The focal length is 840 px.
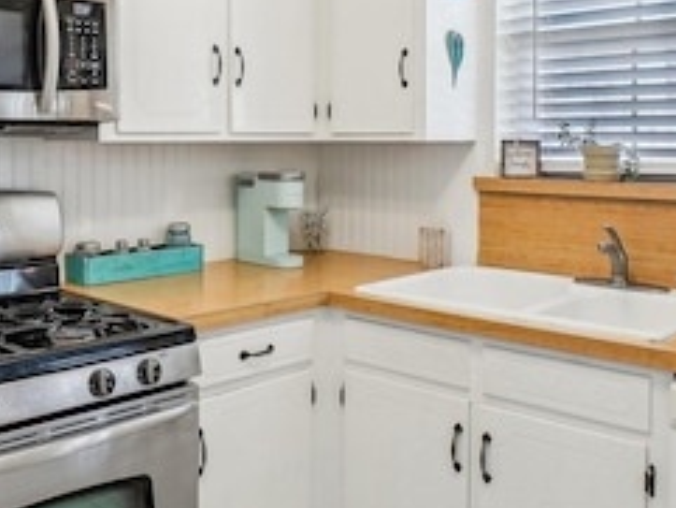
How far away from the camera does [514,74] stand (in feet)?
9.32

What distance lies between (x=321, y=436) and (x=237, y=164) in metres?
1.04

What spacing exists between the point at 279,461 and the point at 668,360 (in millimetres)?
1075

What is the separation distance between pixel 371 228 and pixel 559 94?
85cm

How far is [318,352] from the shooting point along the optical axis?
2454mm

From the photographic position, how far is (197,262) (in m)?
2.74

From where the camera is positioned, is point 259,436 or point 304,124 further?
point 304,124

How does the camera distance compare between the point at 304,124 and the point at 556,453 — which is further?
the point at 304,124

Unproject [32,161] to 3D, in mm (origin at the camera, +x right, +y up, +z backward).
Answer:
(-907, 279, -2428)

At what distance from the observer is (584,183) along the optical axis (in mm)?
2560

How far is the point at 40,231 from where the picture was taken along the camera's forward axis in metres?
2.33

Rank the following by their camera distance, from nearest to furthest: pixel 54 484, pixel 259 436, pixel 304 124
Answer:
pixel 54 484
pixel 259 436
pixel 304 124

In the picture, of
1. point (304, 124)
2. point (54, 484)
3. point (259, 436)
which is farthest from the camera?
point (304, 124)

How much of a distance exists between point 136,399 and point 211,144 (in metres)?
1.21

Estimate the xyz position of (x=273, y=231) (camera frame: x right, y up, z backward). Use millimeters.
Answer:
(-225, 87, -2864)

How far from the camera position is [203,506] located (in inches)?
86.9

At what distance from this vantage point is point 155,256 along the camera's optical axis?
2634 millimetres

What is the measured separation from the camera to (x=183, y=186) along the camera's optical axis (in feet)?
9.36

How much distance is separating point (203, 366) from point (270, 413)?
0.29 m

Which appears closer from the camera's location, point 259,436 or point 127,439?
point 127,439

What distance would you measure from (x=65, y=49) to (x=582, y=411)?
1.52 m

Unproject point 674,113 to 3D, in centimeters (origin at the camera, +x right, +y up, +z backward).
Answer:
(100, 43, -251)

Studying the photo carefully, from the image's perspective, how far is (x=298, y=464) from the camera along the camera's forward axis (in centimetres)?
245
